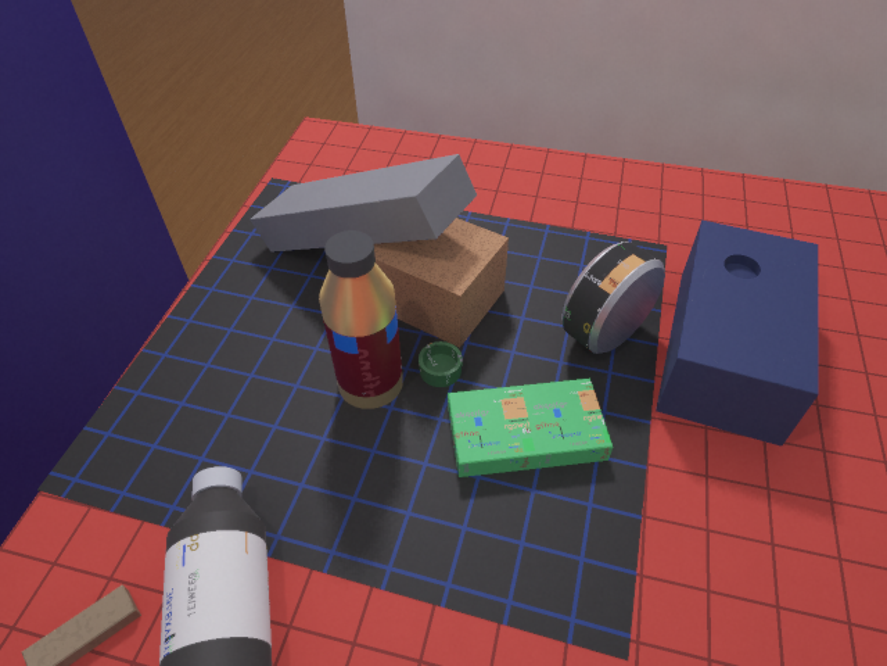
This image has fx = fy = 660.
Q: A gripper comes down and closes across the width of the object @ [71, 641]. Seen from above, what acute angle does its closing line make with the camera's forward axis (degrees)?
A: 40
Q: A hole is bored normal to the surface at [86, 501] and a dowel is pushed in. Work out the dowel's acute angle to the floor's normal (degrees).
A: 3
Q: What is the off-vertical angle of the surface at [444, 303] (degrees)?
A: 0
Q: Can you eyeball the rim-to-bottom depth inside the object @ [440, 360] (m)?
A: 0.01
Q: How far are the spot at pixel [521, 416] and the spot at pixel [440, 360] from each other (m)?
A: 0.09
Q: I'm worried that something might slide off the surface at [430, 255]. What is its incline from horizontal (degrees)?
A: 0
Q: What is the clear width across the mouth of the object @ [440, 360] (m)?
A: 0.03
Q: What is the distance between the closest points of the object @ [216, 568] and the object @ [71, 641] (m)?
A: 0.03
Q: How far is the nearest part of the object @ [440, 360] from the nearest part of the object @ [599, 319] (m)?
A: 0.08
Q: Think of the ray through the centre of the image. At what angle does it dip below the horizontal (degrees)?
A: 49
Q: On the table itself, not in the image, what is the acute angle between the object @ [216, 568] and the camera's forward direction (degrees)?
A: 12
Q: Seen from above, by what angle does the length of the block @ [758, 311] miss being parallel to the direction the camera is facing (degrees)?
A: 21
